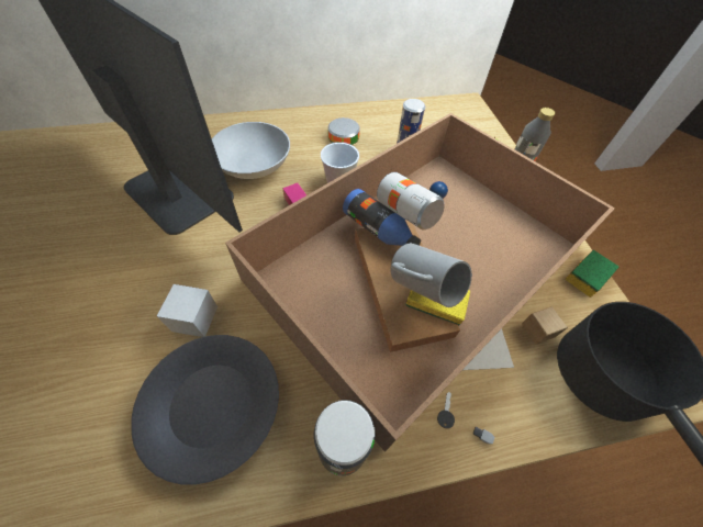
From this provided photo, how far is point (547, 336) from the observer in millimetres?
608

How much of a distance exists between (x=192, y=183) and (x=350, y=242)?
329 mm

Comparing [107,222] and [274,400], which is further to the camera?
[107,222]

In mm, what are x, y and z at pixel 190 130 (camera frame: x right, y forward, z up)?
(-231, 504, 191)

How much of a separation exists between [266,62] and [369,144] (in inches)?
13.32

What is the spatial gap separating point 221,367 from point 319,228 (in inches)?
13.03

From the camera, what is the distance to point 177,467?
0.495 metres

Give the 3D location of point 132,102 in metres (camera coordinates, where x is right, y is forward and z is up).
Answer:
(-0.377, 0.605, 0.277)

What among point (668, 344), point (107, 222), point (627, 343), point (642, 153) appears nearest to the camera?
point (668, 344)

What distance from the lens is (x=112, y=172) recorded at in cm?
84.6

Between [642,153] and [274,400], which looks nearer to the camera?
[274,400]

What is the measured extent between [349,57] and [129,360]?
34.62 inches

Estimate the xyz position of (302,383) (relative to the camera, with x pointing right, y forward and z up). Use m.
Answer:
(-0.081, 0.581, -0.199)

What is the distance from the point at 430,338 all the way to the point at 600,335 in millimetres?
324

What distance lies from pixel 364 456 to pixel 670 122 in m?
2.205

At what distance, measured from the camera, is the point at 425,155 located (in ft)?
2.845

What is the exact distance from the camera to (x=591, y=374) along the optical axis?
0.537 metres

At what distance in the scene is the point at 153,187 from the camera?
0.810m

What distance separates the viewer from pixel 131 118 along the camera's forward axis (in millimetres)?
618

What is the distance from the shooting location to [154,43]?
0.414 metres

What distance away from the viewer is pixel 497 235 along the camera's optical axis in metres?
0.774

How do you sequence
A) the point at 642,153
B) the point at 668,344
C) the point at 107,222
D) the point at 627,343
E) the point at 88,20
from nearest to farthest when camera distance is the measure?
the point at 88,20 → the point at 668,344 → the point at 627,343 → the point at 107,222 → the point at 642,153

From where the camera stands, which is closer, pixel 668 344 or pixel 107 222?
pixel 668 344
